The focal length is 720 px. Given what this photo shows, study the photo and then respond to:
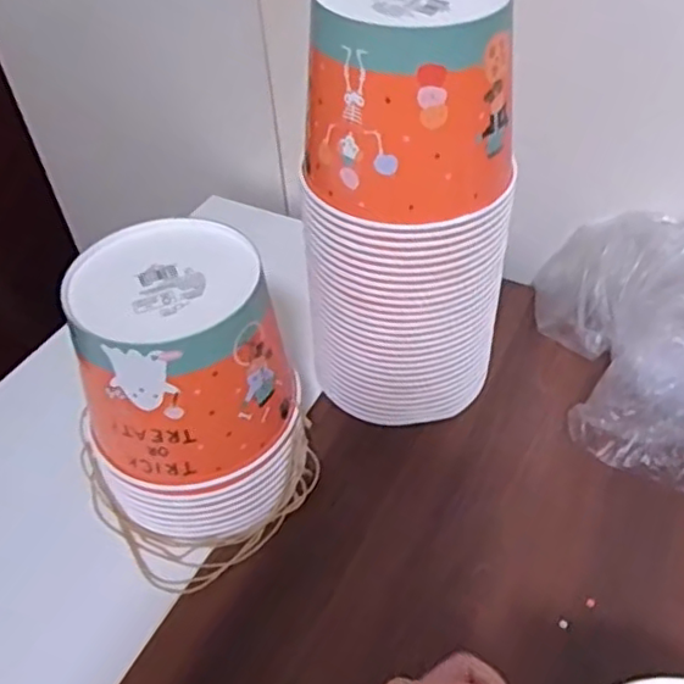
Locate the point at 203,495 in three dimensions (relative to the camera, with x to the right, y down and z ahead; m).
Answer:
(-0.108, 0.120, 0.574)

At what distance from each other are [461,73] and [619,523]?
37.1 centimetres

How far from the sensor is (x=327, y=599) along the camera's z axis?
54.0 centimetres

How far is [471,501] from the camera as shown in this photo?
1.958ft

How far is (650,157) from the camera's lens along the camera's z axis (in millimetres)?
677

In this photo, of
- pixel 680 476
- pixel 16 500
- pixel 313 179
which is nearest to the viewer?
pixel 313 179

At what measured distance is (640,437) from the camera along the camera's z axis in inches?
23.16

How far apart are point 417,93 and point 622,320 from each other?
316 millimetres

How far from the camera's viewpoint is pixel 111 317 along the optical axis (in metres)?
0.48

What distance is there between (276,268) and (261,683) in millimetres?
524

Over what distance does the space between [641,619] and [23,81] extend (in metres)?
1.10

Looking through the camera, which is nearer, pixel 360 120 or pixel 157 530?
pixel 360 120

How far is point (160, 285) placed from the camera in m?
0.50

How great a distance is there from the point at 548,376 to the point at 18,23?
0.93 meters

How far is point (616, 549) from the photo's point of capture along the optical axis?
0.56m

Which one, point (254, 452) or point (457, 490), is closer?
point (254, 452)

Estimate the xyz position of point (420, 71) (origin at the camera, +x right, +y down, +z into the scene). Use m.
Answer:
(0.048, -0.166, 0.434)

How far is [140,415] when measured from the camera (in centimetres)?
48.8

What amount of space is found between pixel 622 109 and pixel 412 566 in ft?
1.50

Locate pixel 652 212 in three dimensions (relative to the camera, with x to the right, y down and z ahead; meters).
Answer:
(0.310, -0.129, 0.700)

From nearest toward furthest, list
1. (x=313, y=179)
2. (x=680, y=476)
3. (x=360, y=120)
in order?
(x=360, y=120), (x=313, y=179), (x=680, y=476)

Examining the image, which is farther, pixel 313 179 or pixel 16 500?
pixel 16 500

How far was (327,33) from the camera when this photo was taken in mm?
446
